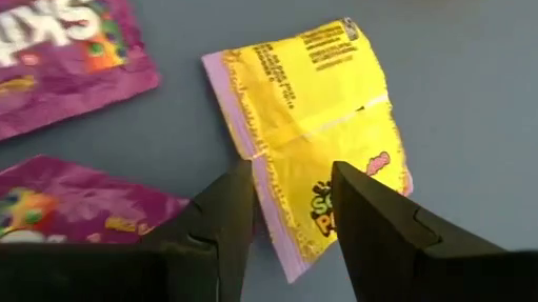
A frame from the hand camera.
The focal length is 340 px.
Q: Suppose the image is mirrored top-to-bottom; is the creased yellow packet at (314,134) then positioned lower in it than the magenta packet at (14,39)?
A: no
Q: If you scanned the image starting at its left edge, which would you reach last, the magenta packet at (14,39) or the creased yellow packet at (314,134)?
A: the creased yellow packet
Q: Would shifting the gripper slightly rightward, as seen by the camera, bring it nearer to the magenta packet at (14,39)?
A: no
